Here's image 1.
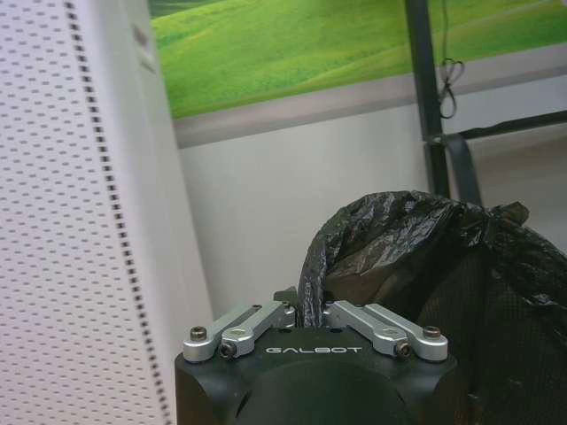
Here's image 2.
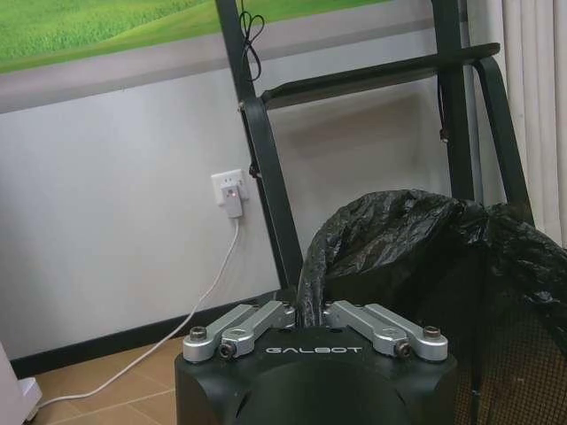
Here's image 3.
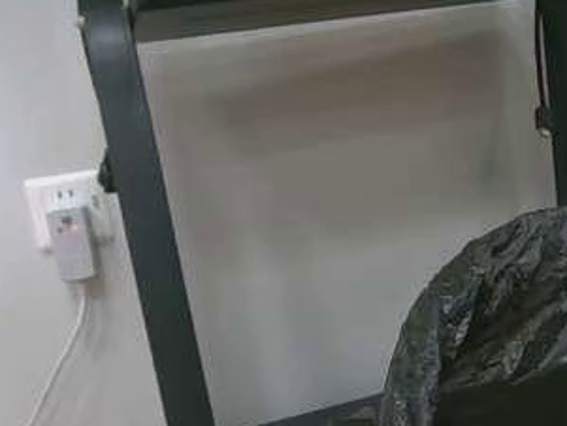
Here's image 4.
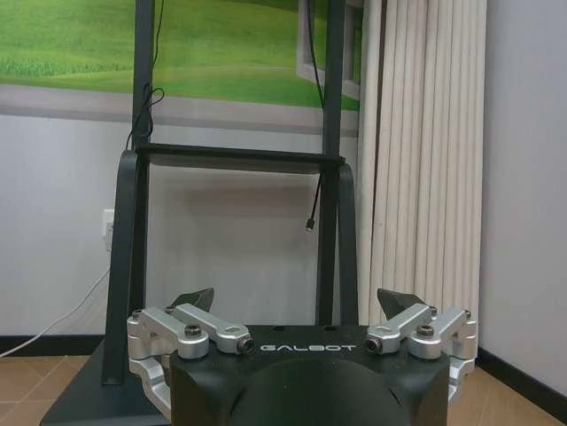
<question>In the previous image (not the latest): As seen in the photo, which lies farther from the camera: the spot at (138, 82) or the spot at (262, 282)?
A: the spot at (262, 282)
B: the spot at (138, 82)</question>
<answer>A</answer>
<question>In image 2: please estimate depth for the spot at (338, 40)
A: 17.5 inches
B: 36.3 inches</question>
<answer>B</answer>
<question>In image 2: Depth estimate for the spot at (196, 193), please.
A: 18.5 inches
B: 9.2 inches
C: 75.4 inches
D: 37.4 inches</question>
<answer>D</answer>
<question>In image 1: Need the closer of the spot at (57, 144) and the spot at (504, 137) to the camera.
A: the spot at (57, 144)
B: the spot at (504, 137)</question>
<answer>A</answer>
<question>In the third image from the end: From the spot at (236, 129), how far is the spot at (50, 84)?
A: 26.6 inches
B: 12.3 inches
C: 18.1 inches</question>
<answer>C</answer>
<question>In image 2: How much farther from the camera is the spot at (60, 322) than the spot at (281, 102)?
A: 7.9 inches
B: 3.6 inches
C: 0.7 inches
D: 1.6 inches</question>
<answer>A</answer>
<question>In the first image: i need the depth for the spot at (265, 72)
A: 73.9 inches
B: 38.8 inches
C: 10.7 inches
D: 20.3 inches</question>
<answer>B</answer>
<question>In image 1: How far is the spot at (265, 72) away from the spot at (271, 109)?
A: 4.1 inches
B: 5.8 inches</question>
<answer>A</answer>
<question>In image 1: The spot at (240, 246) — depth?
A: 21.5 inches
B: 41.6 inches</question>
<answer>B</answer>
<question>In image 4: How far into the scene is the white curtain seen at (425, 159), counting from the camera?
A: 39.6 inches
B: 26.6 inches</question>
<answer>A</answer>
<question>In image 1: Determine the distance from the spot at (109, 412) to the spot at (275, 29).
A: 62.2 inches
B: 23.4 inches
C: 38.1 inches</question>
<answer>C</answer>
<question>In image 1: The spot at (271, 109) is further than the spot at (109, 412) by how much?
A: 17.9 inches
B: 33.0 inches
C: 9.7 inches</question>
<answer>A</answer>
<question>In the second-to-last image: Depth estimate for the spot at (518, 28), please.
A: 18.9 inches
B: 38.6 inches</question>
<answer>B</answer>
